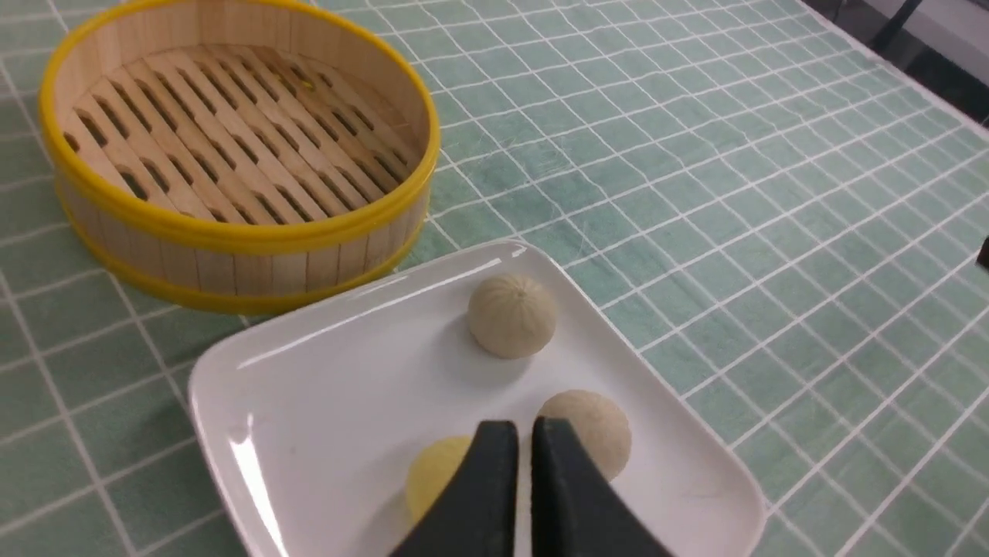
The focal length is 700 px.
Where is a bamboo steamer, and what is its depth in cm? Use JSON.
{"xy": [232, 262], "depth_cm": 35.9}
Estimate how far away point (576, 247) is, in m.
0.499
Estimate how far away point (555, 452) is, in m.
0.101
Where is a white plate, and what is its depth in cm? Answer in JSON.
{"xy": [325, 386], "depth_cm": 37.2}
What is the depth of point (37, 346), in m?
0.347
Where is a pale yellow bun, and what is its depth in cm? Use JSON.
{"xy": [429, 475], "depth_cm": 32.4}
